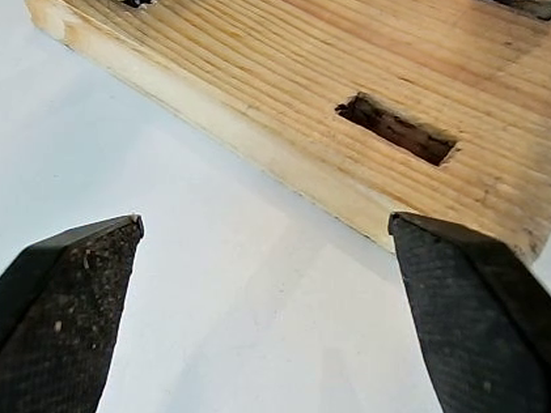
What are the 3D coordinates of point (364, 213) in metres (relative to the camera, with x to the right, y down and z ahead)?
(0.031, 0.002, 0.142)

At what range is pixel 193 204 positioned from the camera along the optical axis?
0.16 metres

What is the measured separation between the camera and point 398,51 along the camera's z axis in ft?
0.54

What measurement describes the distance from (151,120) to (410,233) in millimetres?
137

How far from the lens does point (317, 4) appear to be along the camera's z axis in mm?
182

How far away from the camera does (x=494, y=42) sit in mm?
166

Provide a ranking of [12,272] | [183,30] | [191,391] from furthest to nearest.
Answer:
[183,30], [191,391], [12,272]

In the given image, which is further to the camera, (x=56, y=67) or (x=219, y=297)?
(x=56, y=67)

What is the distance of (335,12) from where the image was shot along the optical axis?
0.18 meters

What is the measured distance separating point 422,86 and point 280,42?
0.199ft

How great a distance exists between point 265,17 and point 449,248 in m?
0.14

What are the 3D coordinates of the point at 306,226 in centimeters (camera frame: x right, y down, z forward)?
(1.2, 0.8, 15.4)

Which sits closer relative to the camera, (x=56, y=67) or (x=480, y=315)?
(x=480, y=315)

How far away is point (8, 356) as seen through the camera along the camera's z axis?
5.2cm

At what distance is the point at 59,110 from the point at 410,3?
0.17m

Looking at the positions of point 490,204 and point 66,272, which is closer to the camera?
point 66,272

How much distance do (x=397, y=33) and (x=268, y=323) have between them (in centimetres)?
13.0

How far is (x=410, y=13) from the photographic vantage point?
0.580ft

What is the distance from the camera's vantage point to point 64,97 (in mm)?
194

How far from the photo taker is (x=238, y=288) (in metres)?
0.14

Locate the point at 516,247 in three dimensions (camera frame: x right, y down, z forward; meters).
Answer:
(0.070, 0.012, 0.121)

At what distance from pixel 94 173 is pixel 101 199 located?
0.01 metres

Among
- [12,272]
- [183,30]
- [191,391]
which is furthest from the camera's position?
[183,30]
